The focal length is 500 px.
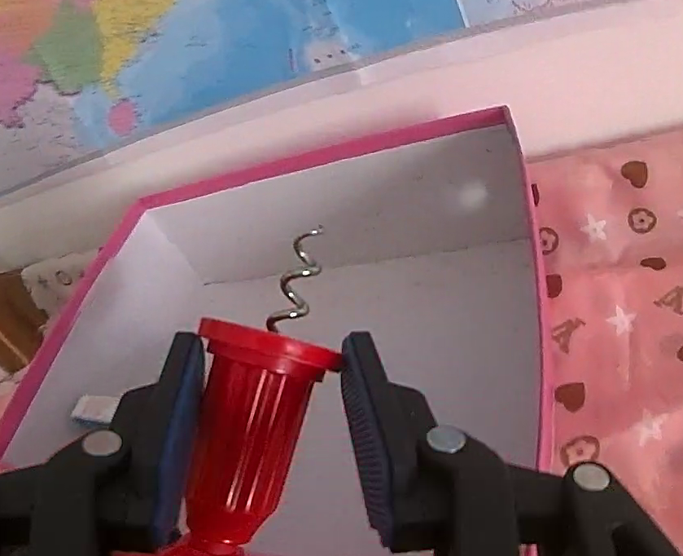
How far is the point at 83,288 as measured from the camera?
1.052ft

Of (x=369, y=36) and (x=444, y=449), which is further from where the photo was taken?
(x=369, y=36)

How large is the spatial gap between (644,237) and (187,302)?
366 millimetres

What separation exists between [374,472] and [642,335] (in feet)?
0.801

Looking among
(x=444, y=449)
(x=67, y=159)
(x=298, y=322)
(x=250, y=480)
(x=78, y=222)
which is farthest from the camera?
(x=78, y=222)

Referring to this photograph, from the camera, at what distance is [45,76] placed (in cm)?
34.7

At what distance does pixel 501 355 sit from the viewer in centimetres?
28.0

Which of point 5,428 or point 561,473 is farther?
point 5,428

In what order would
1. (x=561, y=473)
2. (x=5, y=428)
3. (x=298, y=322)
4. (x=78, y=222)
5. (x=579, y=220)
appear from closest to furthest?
(x=561, y=473), (x=5, y=428), (x=579, y=220), (x=298, y=322), (x=78, y=222)

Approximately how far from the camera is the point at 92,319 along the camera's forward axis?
32.4 cm

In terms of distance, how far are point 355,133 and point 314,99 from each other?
3.7 centimetres

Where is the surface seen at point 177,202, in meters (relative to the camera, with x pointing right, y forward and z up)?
(-0.126, 0.368, 0.057)

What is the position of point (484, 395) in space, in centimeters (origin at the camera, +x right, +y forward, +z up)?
(8.1, 26.7, -6.6)

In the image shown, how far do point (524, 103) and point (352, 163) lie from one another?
121 millimetres

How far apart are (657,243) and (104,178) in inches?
18.11

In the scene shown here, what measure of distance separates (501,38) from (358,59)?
92mm

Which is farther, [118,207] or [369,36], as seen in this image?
[118,207]

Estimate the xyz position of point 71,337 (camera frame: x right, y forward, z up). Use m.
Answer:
(-0.182, 0.305, -0.044)

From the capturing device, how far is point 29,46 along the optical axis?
1.070 feet

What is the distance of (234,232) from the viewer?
1.247 feet

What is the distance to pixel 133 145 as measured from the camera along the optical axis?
385mm

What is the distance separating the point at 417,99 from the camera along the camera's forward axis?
1.020 feet

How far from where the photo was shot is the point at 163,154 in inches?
15.22
